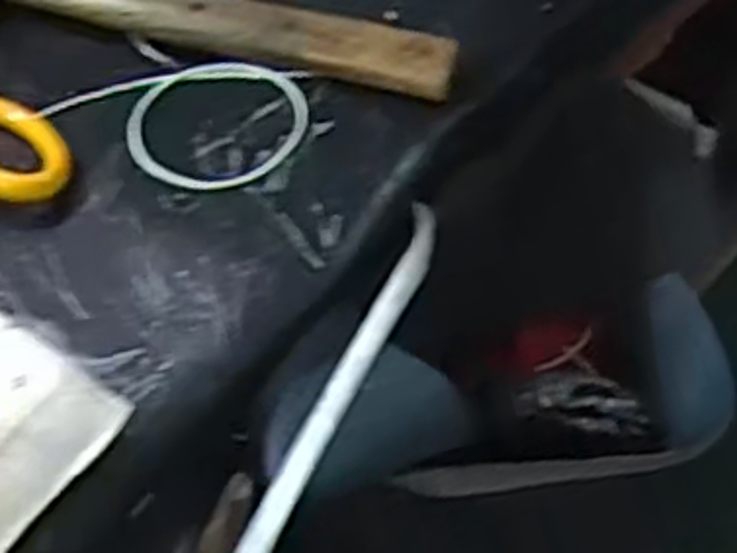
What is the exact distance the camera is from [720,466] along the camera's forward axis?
1.11 meters

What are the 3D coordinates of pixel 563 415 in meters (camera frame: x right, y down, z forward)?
(0.083, 0.060, 0.507)

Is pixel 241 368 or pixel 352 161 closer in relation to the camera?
pixel 241 368

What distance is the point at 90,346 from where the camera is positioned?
410 millimetres

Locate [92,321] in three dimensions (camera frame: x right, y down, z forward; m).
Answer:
(-0.100, 0.016, 0.419)

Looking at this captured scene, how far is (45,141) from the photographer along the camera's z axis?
463 mm

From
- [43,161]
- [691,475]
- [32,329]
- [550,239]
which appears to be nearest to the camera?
[32,329]

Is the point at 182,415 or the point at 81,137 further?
the point at 81,137

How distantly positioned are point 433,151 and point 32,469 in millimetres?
213

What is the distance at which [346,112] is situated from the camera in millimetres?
487

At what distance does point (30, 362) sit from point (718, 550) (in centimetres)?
84.7

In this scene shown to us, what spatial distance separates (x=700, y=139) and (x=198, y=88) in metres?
0.67

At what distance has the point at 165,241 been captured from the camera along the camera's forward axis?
1.454 ft

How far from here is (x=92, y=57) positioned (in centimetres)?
51.9

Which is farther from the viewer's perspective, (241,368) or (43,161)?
(43,161)

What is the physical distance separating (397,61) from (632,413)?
0.601ft

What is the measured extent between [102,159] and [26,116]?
0.04 m

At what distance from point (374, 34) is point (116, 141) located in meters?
0.11

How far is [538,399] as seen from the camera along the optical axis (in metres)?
0.51

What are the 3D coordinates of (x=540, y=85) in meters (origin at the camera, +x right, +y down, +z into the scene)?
(0.077, -0.086, 0.542)

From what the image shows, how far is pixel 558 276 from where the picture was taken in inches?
22.94

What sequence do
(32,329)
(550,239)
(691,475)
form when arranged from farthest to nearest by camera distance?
(691,475)
(550,239)
(32,329)

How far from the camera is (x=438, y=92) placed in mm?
482
